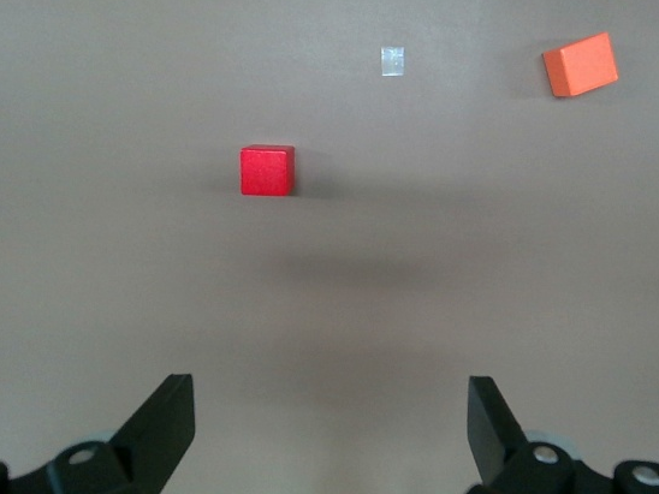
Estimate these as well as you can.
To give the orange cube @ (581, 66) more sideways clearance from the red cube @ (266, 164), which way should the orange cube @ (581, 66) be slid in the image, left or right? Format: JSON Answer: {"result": "right"}
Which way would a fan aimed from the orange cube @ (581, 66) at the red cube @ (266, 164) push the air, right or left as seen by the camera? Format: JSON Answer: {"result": "left"}
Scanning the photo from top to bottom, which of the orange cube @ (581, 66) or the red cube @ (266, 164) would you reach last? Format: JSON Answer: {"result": "the red cube"}
